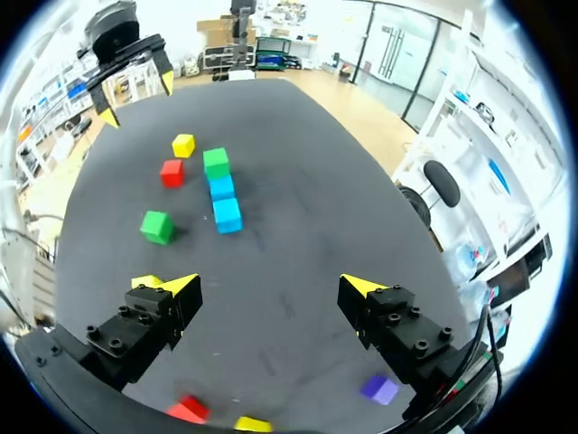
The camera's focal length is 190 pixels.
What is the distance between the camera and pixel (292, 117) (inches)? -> 16.9 in
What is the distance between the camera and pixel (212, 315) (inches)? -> 7.0 in
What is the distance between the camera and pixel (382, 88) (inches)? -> 109.4 in
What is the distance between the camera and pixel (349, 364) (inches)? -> 6.0 in
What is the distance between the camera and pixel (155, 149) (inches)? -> 12.5 in
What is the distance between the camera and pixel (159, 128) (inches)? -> 14.2 in
